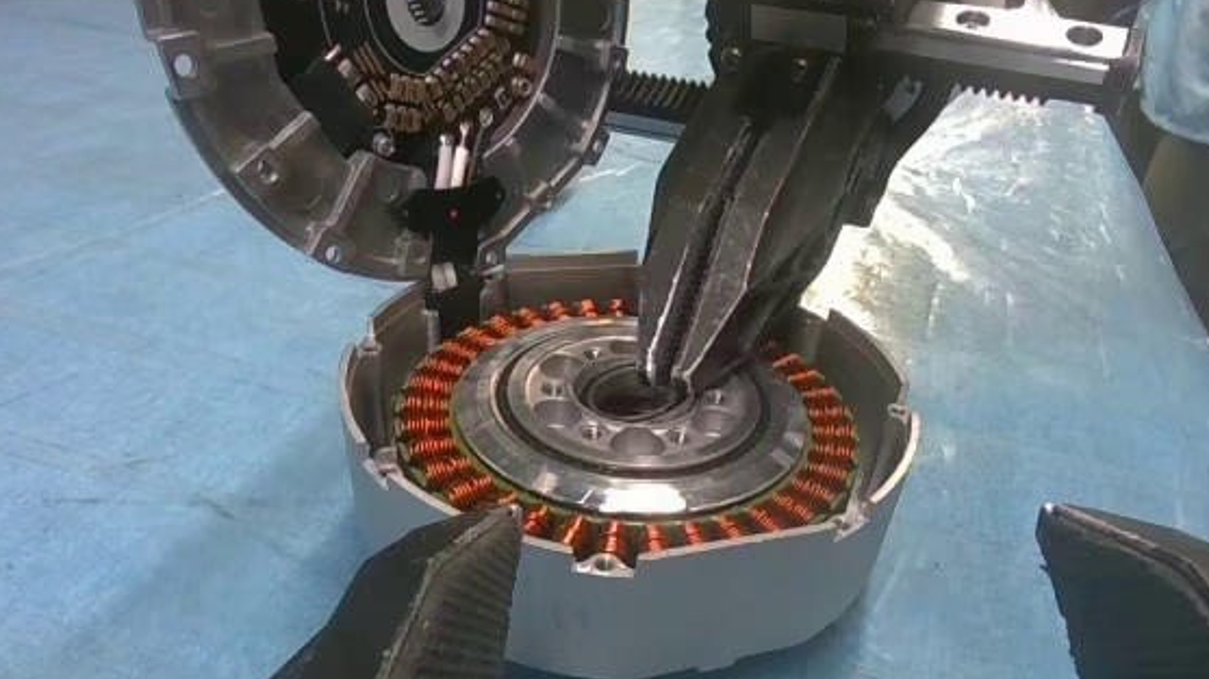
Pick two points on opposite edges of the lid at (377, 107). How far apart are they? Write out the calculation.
True span ≈ 6.9 cm
Endpoints: (176, 107), (604, 107)
Apparent span = 604 − 176 = 428 px
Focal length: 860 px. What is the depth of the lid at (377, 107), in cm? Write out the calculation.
Depth = focal length × true span ÷ apparent span = 860 × 6.9 ÷ 428 = 13.9 cm
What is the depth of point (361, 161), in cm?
13.7
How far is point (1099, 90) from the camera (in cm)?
14.4
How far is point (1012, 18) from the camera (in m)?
0.14
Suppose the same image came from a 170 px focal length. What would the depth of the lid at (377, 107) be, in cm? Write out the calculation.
Depth = focal length × true span ÷ apparent span = 170 × 6.9 ÷ 428 = 2.7 cm
